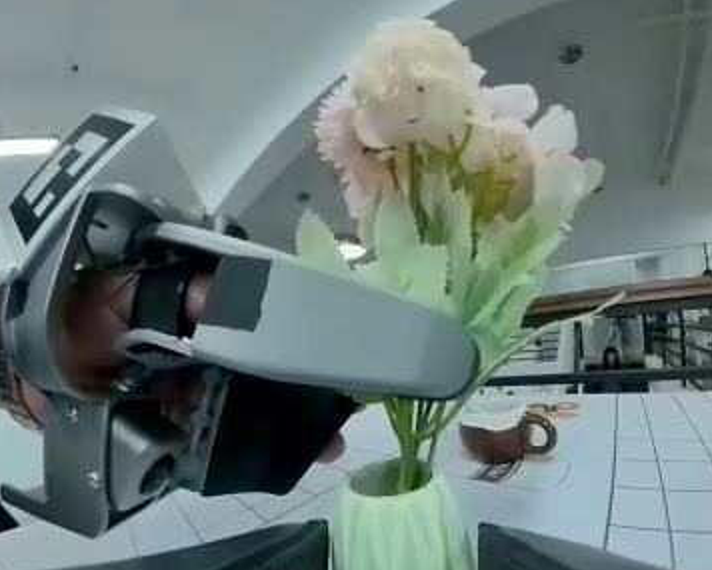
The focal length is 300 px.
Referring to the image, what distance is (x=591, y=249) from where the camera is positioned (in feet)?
14.566

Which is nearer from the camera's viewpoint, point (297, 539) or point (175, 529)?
point (297, 539)

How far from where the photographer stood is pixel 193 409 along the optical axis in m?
0.117

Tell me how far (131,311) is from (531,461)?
15.64 inches

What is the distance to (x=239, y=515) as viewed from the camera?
0.905ft

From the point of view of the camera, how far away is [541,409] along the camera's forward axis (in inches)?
18.85

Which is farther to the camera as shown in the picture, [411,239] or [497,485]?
[497,485]

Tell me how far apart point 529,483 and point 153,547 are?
41.5cm

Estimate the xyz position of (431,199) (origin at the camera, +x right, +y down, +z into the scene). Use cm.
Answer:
(2.5, -3.0, 10.3)

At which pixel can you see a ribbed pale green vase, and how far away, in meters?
(399,545), 0.068 meters

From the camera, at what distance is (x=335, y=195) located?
4096mm

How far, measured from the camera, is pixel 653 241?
12.383 ft

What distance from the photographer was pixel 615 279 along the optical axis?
4177 mm

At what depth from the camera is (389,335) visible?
0.255 feet

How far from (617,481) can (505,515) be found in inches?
5.13

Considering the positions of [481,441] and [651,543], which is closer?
[651,543]

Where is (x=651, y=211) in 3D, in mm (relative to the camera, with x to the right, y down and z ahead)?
(4750, -1586, 3780)

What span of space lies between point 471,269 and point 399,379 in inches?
1.70
